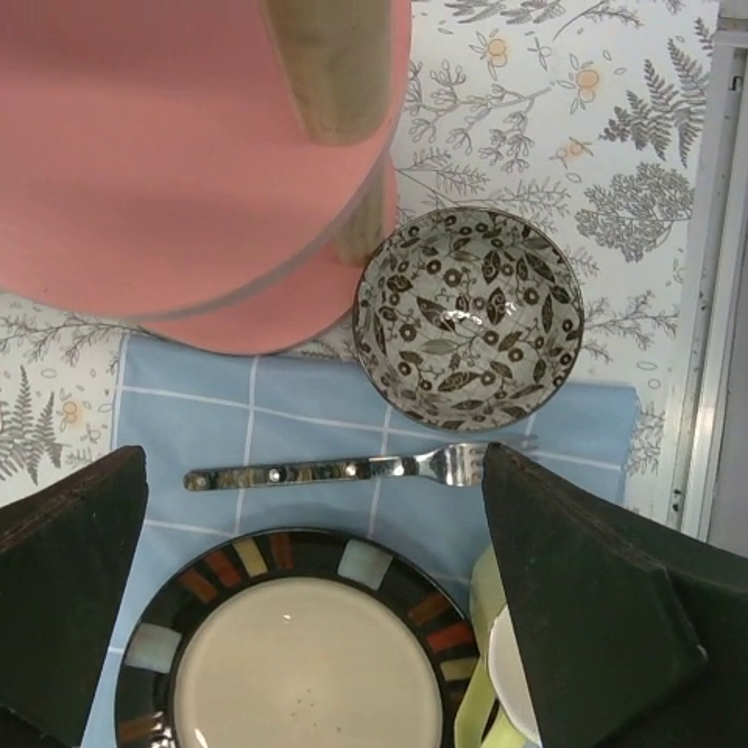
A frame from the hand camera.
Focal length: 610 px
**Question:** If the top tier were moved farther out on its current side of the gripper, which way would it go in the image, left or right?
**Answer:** left

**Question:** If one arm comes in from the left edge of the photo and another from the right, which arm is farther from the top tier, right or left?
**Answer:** right

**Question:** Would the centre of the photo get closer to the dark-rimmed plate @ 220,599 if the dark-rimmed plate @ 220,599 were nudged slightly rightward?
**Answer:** yes

